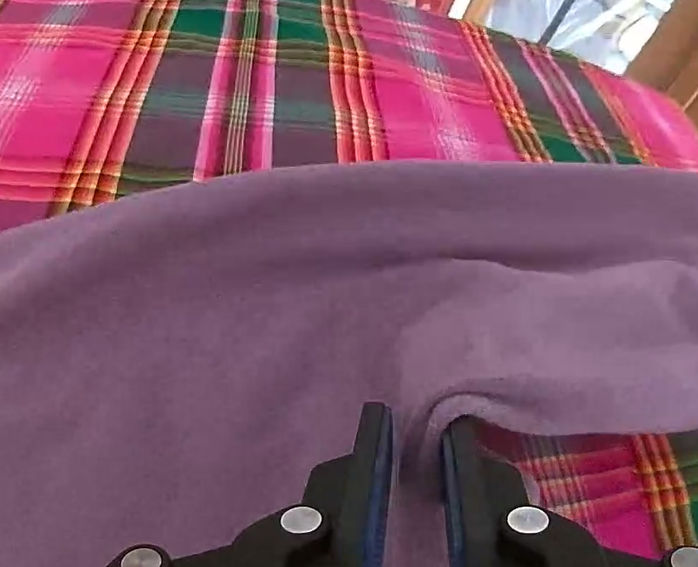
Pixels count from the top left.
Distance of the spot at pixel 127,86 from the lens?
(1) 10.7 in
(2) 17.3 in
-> (1) 10.7 in
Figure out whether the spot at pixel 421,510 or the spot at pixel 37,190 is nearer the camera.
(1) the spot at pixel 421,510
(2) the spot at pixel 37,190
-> (1) the spot at pixel 421,510
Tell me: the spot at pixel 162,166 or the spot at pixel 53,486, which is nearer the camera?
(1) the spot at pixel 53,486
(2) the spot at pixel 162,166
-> (1) the spot at pixel 53,486
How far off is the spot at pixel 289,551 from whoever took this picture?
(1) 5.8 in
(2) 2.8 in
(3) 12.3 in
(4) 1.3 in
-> (2) 2.8 in
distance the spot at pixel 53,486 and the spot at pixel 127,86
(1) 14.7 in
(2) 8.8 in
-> (2) 8.8 in
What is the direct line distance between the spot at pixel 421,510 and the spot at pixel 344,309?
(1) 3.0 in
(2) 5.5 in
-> (1) 3.0 in
